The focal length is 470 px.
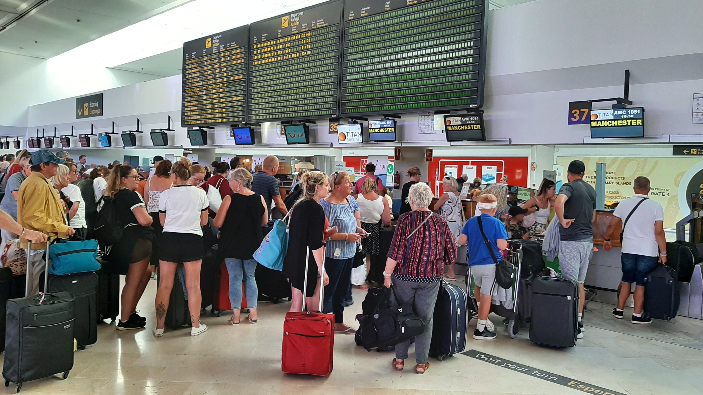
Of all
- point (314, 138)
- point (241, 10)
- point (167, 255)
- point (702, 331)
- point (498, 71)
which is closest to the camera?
point (167, 255)

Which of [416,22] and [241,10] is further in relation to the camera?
[241,10]

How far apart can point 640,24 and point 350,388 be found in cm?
471

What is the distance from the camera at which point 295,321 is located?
3445 mm

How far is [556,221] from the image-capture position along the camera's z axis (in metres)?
5.15

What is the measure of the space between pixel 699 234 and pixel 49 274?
726cm

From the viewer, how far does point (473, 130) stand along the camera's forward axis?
242 inches

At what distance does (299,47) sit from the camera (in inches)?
310

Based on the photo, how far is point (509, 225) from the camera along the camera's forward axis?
6.29 m

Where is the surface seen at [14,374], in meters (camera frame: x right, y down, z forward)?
(-2.26, 1.19, 3.14)

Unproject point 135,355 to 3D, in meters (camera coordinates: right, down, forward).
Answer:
(-1.77, 1.30, 3.86)

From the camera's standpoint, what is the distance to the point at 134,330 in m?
4.46

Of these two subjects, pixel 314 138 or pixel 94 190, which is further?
pixel 314 138

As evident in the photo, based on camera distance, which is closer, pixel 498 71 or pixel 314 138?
pixel 498 71

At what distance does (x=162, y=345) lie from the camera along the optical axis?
4102mm

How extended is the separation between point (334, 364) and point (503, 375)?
1.35m

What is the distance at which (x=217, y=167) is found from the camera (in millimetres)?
6188

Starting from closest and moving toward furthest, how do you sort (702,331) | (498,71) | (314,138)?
(702,331) < (498,71) < (314,138)

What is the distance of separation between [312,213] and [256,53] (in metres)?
5.76

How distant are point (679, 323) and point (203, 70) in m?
8.98

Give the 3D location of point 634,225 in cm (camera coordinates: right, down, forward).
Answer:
(312, 31, 517)

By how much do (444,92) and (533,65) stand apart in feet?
3.66

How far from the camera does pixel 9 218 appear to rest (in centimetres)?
342
